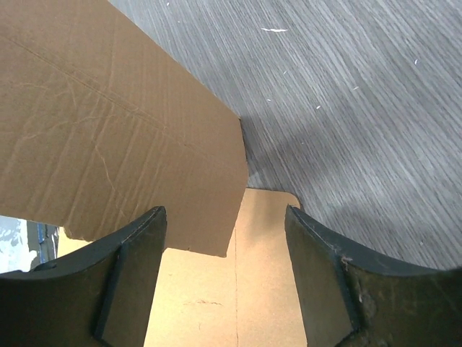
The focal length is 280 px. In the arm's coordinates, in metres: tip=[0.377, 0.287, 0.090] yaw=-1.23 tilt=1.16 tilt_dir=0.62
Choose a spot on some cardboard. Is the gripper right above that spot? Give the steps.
Cardboard: pixel (112, 134)
Where the gripper would land: (278, 218)
Offset right in the image: about -0.027 m
Offset up in the image: about 0.032 m
Image right, in the arm's axes = (cos(yaw), sin(yaw)) = (cos(-1.23), sin(-1.23)) = (0.334, -0.942)
Image up, in the arm's axes = (-sin(yaw), cos(yaw)) = (0.942, 0.334)
Move = offset right * image right + offset up * image up = -0.027 * (0.334, -0.942) + 0.032 * (0.942, 0.334) = (0.021, 0.036) m
Goal = tip + move = (0.377, 0.287) + (0.021, 0.036) = (0.398, 0.323) m
Length of the move = sqrt(0.021^2 + 0.036^2) = 0.042 m
Lined up (within 0.02 m)? 0.042 >= 0.02, so no
